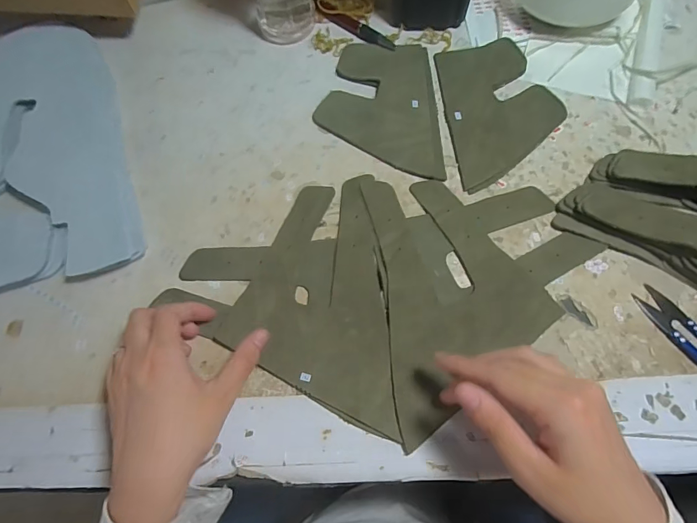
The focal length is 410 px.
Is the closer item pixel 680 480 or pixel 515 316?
pixel 515 316

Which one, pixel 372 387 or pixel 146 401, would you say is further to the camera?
pixel 372 387

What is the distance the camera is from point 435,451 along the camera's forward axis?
0.286 meters

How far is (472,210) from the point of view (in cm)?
34.9

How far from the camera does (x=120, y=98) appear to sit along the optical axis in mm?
401

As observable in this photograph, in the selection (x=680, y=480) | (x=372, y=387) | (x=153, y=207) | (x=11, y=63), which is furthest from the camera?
(x=680, y=480)

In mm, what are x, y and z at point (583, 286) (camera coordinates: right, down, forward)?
(189, 20, 326)

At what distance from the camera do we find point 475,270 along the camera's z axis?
32.9 centimetres

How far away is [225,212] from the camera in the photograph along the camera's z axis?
1.185 ft

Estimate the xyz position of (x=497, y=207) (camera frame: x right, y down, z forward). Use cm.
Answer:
(12.9, -4.7, 35.1)

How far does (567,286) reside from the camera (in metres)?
0.326

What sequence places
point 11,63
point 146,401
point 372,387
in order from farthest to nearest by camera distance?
point 11,63
point 372,387
point 146,401

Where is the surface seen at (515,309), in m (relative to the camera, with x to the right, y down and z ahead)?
(0.130, 0.037, 0.316)

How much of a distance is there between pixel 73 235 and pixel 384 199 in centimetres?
26.3

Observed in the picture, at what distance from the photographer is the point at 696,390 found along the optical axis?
295 mm

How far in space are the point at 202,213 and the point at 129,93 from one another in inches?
6.26

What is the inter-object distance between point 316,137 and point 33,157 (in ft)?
0.846

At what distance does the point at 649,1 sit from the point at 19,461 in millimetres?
688

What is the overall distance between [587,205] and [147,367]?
1.150 ft

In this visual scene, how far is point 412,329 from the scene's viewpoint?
311mm

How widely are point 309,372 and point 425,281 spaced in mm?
115

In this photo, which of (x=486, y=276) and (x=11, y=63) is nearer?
(x=486, y=276)

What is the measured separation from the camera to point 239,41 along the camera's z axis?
432 mm
